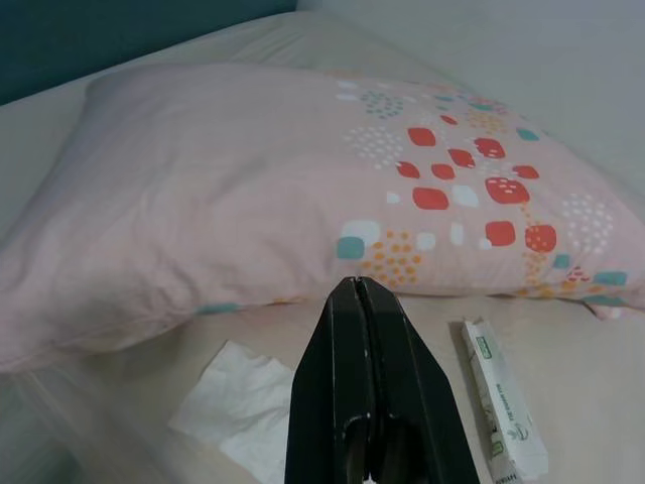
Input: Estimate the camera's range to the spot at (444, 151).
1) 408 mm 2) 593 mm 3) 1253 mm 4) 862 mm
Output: 1)
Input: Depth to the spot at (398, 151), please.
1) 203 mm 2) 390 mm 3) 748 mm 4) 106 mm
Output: 2)
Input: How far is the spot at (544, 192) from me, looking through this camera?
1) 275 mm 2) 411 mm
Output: 2)
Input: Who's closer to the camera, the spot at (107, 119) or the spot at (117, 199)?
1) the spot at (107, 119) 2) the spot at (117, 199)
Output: 2)
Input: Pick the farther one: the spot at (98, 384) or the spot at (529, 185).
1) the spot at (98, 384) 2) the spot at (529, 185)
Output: 2)
